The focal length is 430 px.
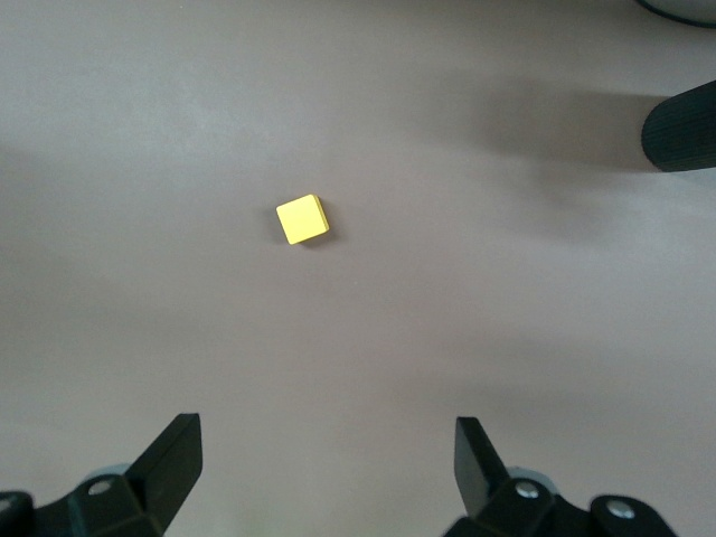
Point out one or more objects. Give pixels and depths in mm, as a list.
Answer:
- yellow block [301, 218]: 532 mm

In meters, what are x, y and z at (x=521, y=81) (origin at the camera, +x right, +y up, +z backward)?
(0.206, 0.242, -0.549)

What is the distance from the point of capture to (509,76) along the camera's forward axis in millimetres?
549

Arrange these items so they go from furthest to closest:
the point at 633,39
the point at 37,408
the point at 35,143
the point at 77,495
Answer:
the point at 37,408, the point at 35,143, the point at 633,39, the point at 77,495

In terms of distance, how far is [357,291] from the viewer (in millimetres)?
593

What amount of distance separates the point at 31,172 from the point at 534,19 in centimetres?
68.9

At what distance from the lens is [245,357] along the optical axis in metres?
0.61

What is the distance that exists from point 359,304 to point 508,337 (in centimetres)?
21.0

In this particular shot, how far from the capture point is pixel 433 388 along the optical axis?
0.61 metres

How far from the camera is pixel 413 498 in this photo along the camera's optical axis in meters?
0.63

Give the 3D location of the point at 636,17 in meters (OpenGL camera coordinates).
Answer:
(0.343, 0.316, -0.536)

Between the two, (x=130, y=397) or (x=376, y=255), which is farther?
(x=130, y=397)

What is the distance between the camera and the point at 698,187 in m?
0.56

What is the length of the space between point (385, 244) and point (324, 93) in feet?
0.69

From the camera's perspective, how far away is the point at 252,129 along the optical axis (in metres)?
0.57

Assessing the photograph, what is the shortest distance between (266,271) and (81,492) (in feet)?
1.62

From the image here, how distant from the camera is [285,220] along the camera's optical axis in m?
0.53
